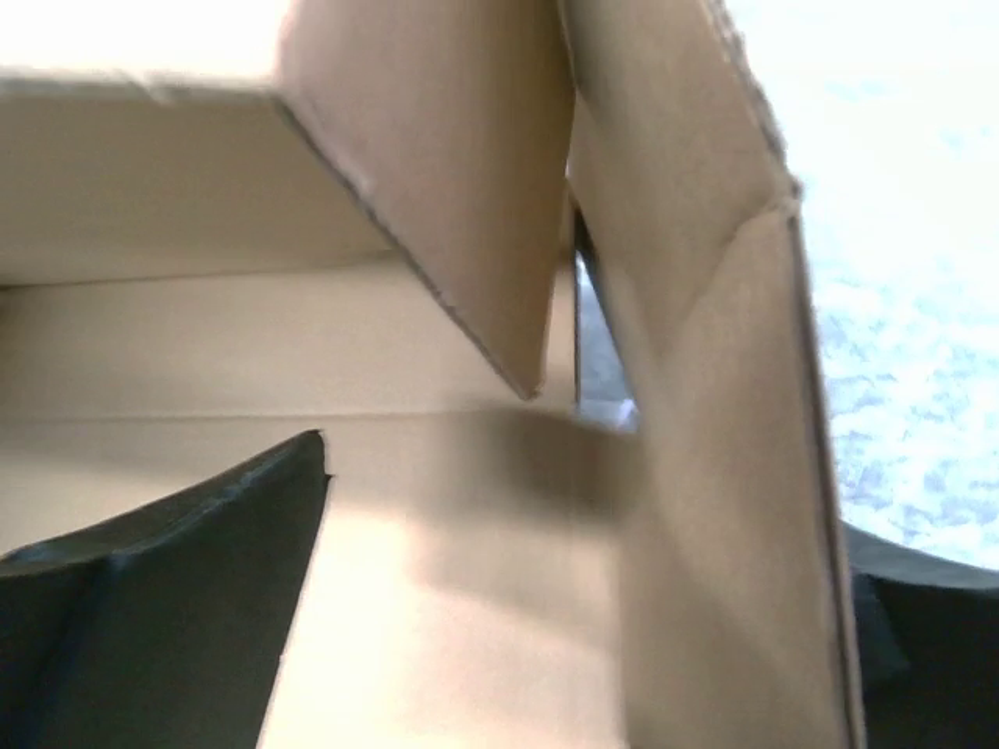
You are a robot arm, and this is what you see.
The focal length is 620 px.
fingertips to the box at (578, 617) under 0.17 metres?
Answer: yes
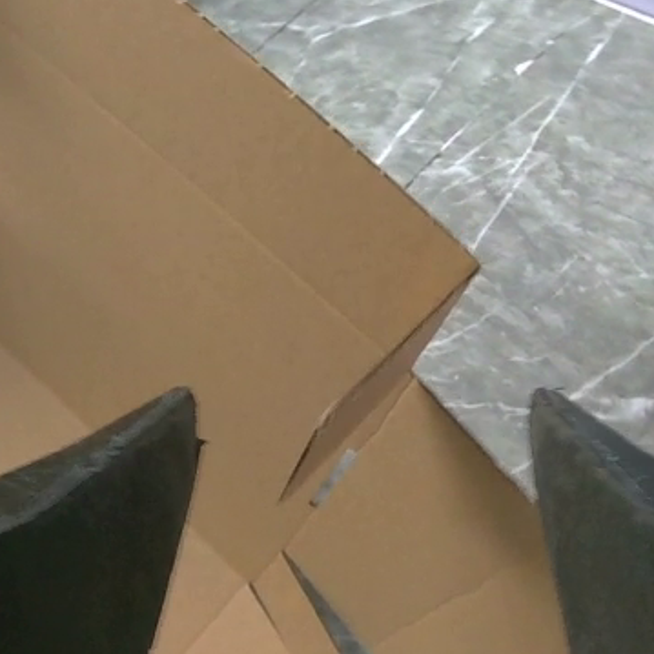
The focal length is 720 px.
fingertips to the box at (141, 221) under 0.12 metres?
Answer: no
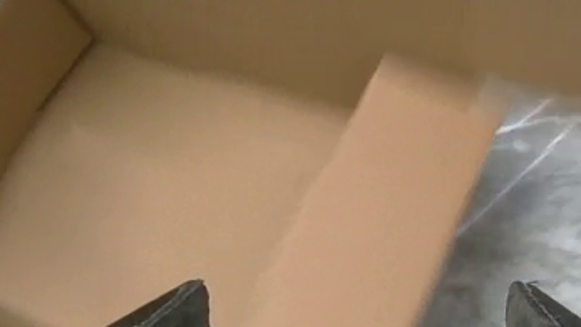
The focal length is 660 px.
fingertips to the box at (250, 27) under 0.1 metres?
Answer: no
